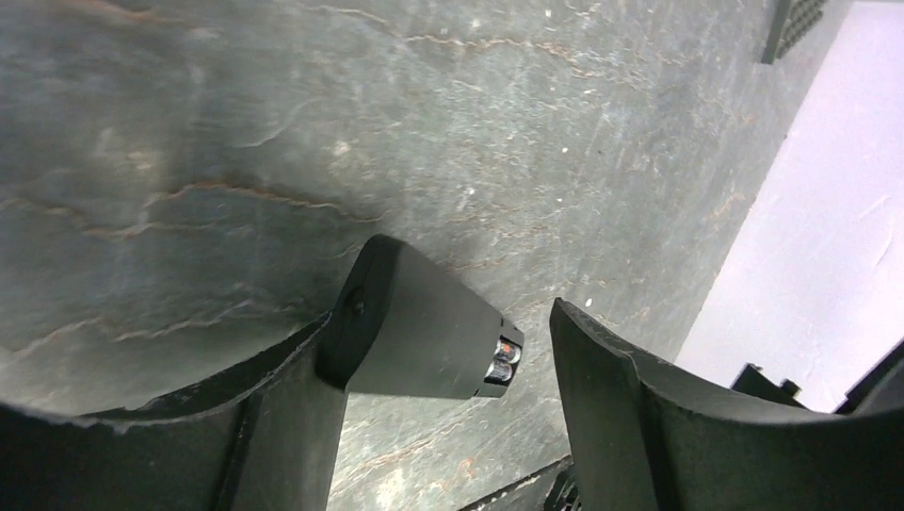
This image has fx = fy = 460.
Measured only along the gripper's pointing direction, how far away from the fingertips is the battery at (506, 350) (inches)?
About 0.8 in.
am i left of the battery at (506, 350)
Yes.
